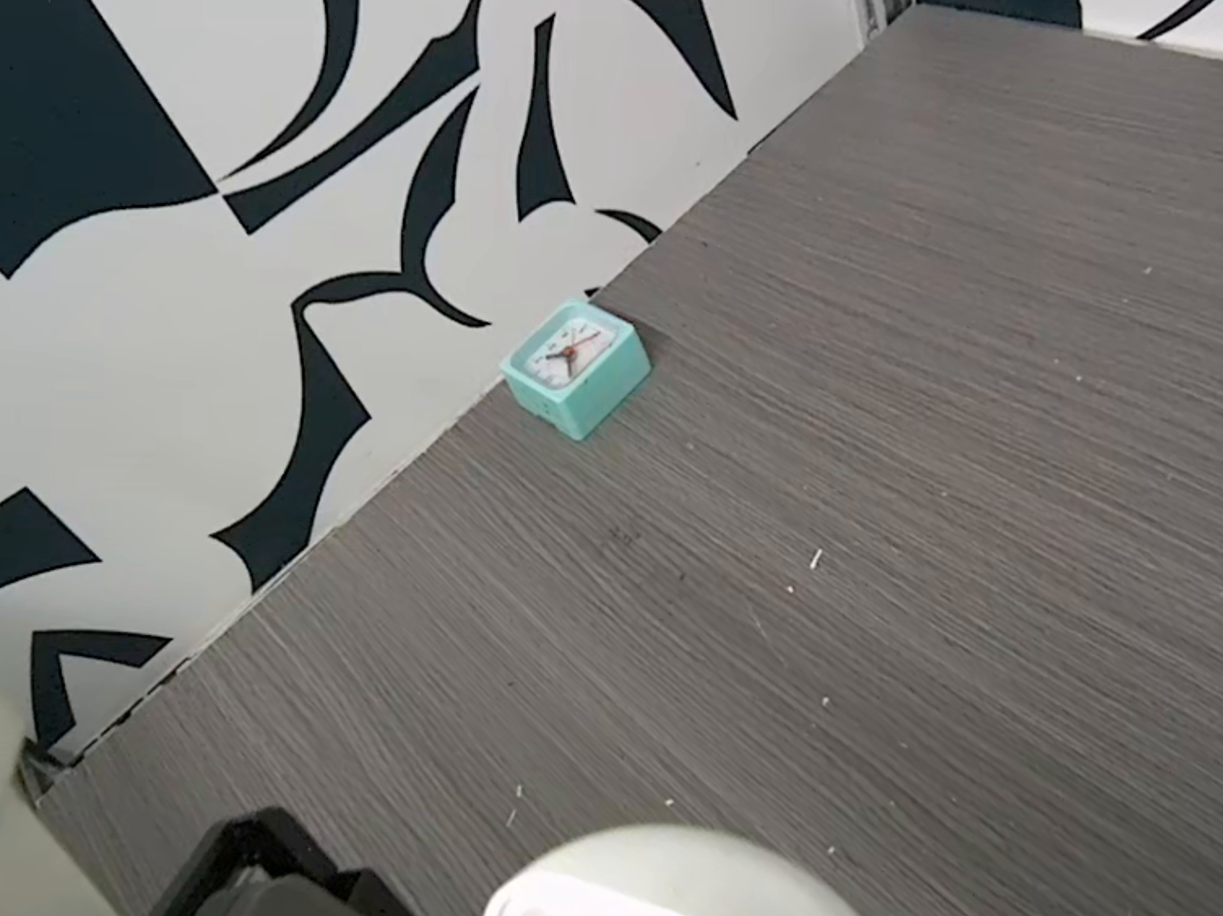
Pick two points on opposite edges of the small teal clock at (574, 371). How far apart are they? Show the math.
Physical span ≈ 6.8 cm
Edge pixels: (532, 412), (626, 321)
Span in pixels = √((626 - 532)² + (412 - 321)²) = 131 px
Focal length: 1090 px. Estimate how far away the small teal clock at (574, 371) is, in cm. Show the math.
Depth = focal length × physical span / span in pixels = 1090 × 6.8 / 131 = 56.6 cm
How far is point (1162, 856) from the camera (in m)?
0.359
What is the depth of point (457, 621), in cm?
53.5
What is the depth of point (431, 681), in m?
0.517
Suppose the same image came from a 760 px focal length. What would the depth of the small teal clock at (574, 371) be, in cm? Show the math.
Depth = focal length × physical span / span in pixels = 760 × 6.8 / 131 = 39.5 cm
